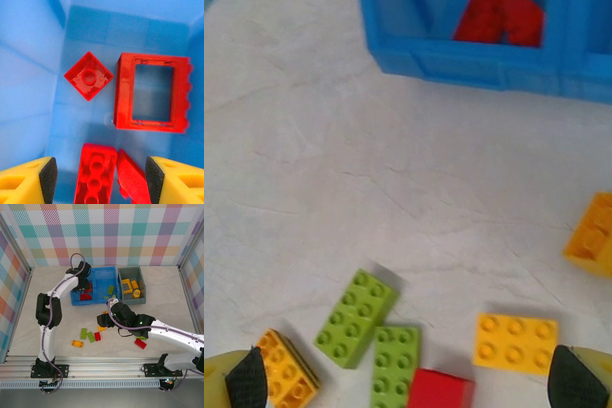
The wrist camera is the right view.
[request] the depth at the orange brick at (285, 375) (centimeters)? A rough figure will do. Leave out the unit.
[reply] 30
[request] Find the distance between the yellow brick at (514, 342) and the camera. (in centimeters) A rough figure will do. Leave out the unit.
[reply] 26
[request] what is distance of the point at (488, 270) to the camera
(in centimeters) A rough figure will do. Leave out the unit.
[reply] 30
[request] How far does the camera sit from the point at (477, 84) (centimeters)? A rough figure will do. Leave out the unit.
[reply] 33
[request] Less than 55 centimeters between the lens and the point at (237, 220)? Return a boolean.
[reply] True
